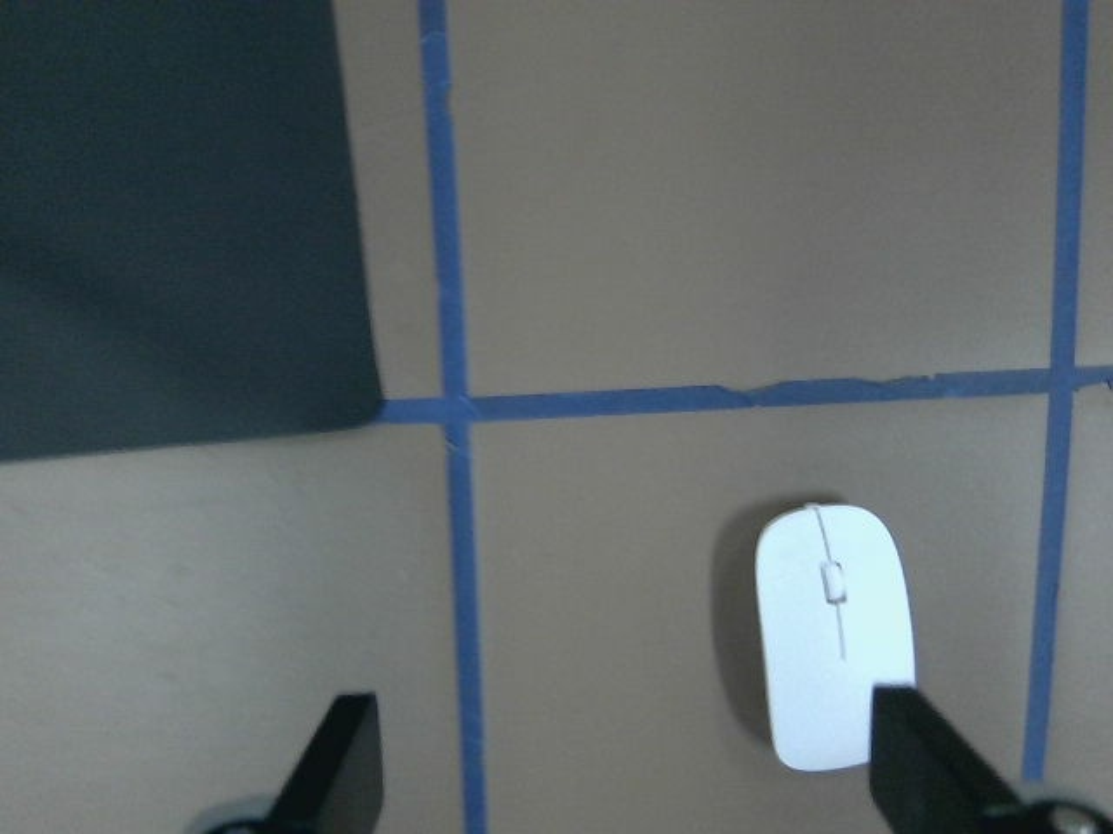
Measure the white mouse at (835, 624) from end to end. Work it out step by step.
Real span ~ 10.2 cm
Edge pixels: (823, 506), (850, 765)
Span in the image = sqrt((850 - 823)**2 + (765 - 506)**2) = 260 px
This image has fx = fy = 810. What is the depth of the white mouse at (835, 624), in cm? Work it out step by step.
Depth = focal length * real span / span in the image = 810 * 10.2 / 260 = 31.8 cm
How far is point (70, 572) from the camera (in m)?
0.315
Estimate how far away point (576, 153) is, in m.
0.293
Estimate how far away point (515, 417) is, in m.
0.310
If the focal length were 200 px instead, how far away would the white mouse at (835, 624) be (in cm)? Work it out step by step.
Depth = focal length * real span / span in the image = 200 * 10.2 / 260 = 7.8 cm
